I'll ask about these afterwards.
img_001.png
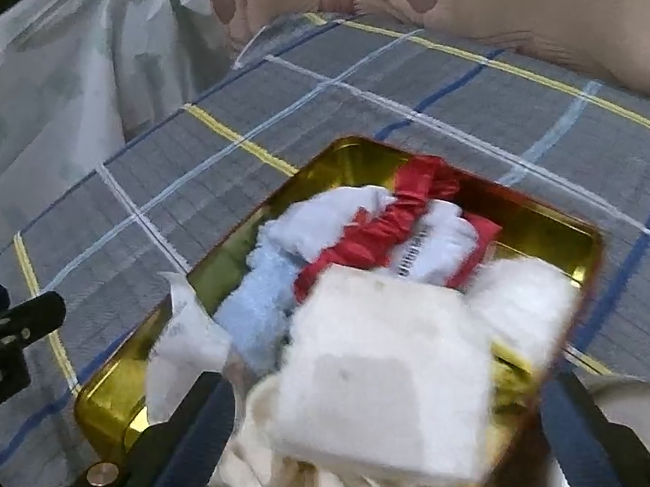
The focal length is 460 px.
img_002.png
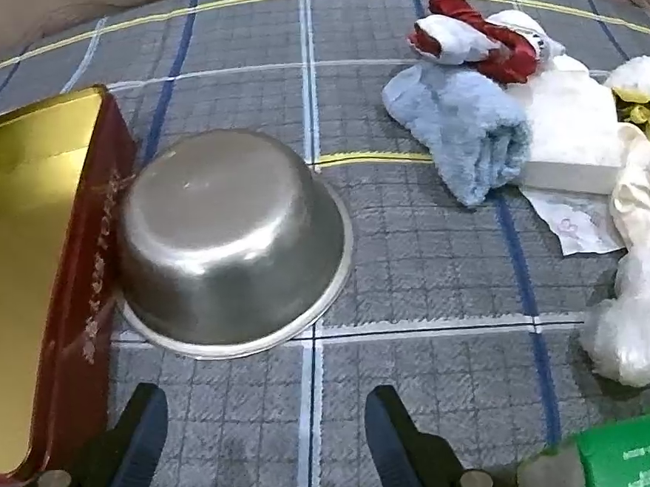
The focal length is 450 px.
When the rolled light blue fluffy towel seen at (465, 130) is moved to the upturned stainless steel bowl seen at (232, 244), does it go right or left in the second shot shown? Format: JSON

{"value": "left"}

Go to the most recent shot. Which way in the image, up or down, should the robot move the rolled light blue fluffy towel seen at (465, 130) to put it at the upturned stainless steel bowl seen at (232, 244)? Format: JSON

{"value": "down"}

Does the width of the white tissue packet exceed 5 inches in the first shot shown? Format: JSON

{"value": false}

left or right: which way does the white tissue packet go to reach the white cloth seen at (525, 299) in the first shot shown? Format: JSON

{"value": "right"}

